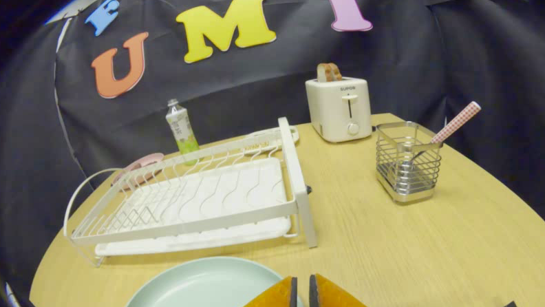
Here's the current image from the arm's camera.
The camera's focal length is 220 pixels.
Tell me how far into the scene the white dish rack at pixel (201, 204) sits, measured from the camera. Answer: 37 centimetres
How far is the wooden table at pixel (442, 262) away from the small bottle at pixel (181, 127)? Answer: 64 centimetres
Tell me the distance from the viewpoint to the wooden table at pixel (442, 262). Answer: 15 centimetres
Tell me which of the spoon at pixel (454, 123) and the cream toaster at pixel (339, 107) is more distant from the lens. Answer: The cream toaster
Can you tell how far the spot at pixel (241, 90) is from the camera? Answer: 79 centimetres
